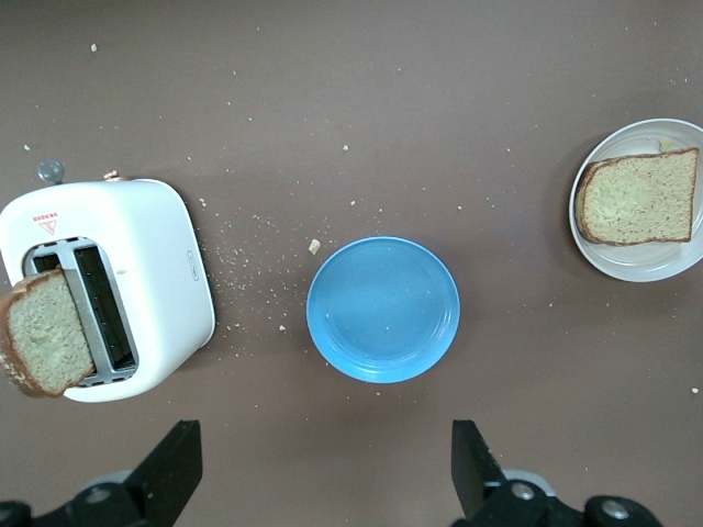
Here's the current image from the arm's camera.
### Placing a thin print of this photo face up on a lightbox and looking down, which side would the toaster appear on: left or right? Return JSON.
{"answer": "left"}

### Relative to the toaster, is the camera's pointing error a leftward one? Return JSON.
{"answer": "no"}

